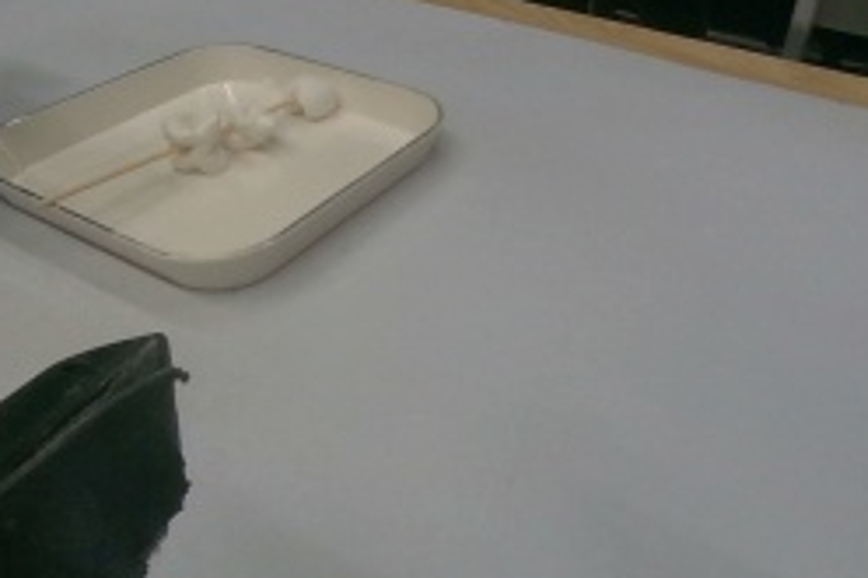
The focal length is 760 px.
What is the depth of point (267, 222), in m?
0.291
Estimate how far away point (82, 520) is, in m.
0.066
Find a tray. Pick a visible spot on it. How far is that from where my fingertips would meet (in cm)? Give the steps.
Where the fingertips would meet: pixel (531, 366), depth ≈ 11.2 cm
Tray: pixel (208, 229), depth ≈ 28.6 cm
Ahead = object depth - fingertip depth = 28.6 - 11.2 = 17.4 cm
Right of the fingertips ≈ -10.8 cm
Down from the fingertips ≈ -4.1 cm
Distance = √(ahead² + right² + down²) = √(17.4² + (-10.8)² + (-4.1)²) = 20.9 cm
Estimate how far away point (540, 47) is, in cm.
43.6
